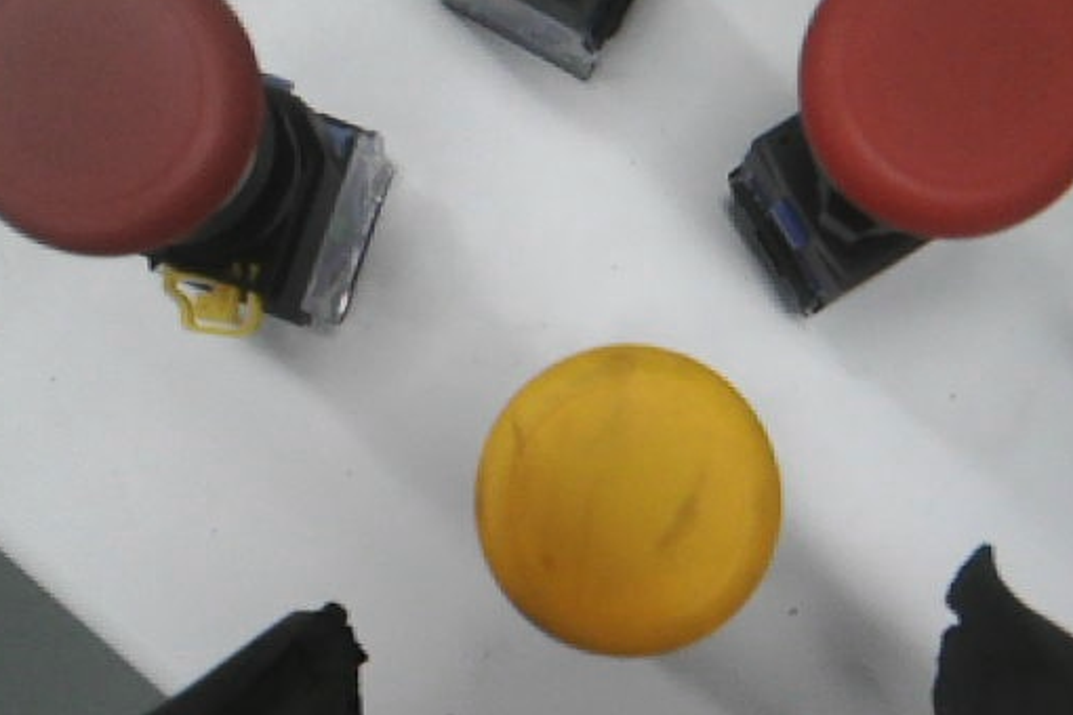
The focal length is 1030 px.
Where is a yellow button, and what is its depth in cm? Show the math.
Location: (628, 486)
Endpoints: (628, 345), (628, 655)
Apparent size = 655 - 345 = 310 px
Physical size: about 3.8 cm
Distance from the camera = focal length * physical size / apparent size = 1030 * 3.8 / 310 = 12.6 cm
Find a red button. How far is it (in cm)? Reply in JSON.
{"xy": [954, 91], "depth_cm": 12.5}
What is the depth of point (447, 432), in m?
0.198
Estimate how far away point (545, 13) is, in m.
0.175
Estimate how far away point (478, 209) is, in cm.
20.0
